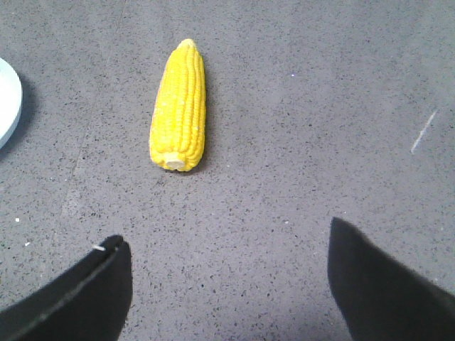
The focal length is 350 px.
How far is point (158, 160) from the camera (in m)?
0.318
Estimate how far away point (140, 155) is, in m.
0.350
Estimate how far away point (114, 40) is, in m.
0.462
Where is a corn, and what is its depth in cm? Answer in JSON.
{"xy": [178, 129], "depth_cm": 31.6}
